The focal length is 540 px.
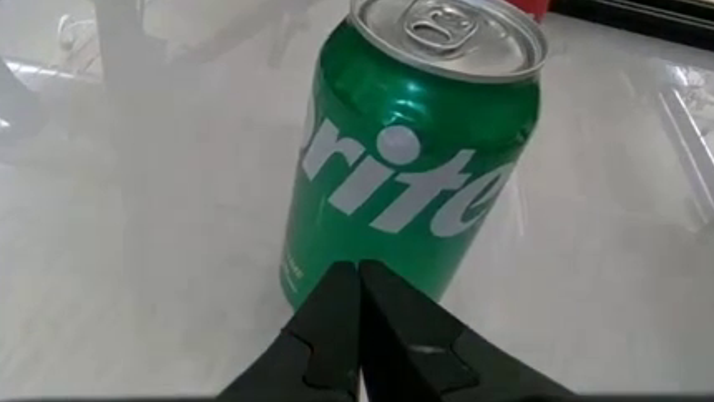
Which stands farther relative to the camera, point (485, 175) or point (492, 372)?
point (485, 175)

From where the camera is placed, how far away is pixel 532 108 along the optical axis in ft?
0.45

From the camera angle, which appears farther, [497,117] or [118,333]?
[118,333]

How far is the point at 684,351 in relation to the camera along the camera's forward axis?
9.88 inches

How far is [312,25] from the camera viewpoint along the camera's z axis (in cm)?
39.8

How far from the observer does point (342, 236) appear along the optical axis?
156 millimetres

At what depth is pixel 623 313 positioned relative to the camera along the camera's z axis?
0.849 feet

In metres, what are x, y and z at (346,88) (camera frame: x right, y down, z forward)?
(-0.003, -0.028, 0.133)

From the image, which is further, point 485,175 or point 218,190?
point 218,190

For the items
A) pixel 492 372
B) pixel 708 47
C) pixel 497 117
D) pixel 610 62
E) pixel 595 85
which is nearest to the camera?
pixel 492 372

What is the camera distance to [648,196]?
330 mm

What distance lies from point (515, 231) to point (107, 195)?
20.2cm

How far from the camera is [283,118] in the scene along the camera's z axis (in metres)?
0.31

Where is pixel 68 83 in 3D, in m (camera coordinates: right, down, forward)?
(-0.165, -0.067, 0.291)

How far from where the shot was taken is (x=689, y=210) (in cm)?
32.8

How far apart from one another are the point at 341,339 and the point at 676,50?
532 millimetres

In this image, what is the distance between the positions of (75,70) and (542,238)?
10.95 inches

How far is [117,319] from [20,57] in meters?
0.20

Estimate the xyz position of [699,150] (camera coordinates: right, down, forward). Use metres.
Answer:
(0.228, -0.034, 0.379)

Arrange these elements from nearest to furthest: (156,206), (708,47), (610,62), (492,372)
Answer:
(492,372)
(156,206)
(610,62)
(708,47)

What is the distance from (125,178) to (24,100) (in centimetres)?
8.4

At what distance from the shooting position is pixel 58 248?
0.701 ft

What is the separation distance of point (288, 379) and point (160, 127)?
0.818 feet
